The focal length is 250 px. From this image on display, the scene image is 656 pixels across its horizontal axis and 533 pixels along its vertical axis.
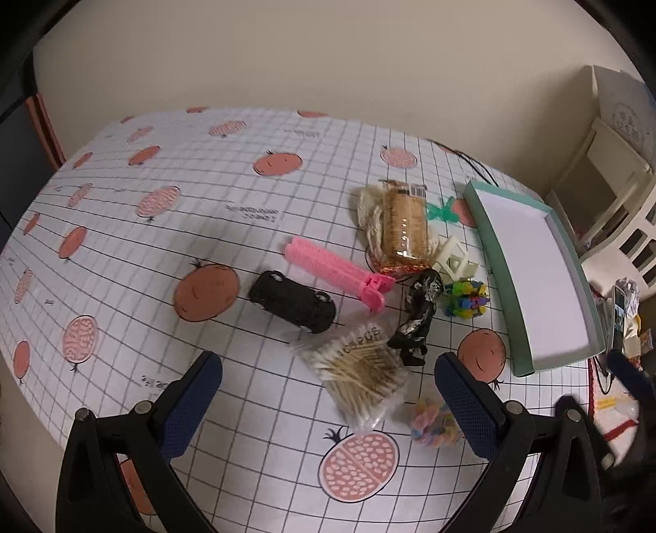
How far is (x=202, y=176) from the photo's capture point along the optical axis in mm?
310

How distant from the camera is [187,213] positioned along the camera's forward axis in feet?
0.894

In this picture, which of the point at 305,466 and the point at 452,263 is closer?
the point at 305,466

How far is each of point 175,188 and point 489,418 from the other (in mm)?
398

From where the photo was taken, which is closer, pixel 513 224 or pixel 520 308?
pixel 520 308

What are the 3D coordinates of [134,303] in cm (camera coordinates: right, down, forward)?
(-20.3, 2.3, 20.8)

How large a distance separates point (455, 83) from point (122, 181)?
665mm

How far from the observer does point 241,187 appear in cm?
30.1

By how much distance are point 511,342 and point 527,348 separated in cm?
3.0

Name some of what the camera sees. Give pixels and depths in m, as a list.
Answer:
- tray (533,278): 0.273 m
- tabletop (165,255): 0.240 m

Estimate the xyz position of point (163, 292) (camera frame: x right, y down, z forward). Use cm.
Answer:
(-16.7, 1.2, 21.8)

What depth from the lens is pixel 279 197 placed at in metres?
0.296

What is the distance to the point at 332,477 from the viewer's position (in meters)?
0.156

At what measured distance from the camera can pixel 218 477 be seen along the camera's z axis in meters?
0.143

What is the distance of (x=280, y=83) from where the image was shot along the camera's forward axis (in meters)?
0.439

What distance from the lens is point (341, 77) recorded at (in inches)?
16.07

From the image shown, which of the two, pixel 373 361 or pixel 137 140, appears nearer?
pixel 373 361

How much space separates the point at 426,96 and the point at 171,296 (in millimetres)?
578
